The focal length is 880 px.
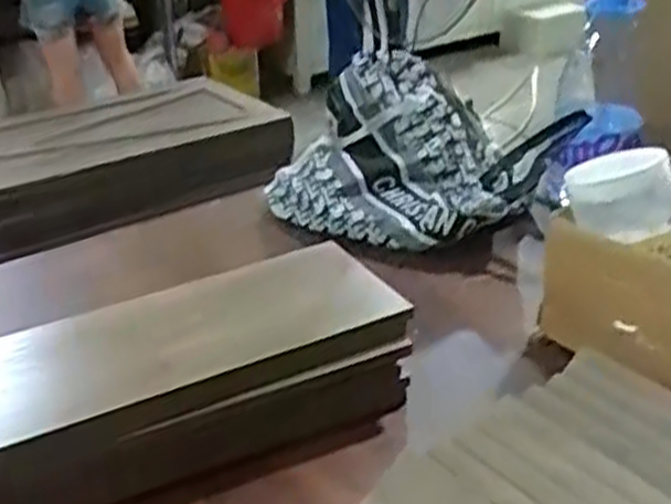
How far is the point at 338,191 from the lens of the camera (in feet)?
3.067

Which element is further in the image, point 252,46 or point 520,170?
point 252,46

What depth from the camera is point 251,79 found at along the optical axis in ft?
8.998

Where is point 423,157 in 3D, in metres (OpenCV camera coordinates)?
(0.095, -0.102, 0.956)

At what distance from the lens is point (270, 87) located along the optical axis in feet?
9.407

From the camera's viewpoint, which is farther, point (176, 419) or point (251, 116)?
point (251, 116)

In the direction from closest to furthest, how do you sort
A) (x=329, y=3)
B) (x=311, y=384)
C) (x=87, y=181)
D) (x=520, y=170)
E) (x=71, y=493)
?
(x=71, y=493)
(x=311, y=384)
(x=520, y=170)
(x=87, y=181)
(x=329, y=3)

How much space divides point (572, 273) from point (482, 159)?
231mm

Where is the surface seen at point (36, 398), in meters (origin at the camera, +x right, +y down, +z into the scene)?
(-0.212, 0.104, 0.617)

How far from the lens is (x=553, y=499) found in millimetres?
530

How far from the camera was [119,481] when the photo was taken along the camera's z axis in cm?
63.0

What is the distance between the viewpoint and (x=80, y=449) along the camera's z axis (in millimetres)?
600

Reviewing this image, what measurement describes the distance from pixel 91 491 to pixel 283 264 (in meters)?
0.252

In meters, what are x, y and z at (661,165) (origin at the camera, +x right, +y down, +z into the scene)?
(0.256, -0.068, 0.703)

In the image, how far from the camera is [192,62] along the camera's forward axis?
260.7cm

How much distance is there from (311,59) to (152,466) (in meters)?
2.339

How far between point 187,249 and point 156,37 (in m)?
1.611

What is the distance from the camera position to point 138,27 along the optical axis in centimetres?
247.3

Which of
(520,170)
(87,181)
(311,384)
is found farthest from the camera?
(87,181)

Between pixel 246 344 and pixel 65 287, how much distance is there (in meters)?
0.447

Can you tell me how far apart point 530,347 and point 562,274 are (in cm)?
7.5

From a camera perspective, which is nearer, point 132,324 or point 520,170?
point 132,324

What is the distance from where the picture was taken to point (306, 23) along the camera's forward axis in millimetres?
2709
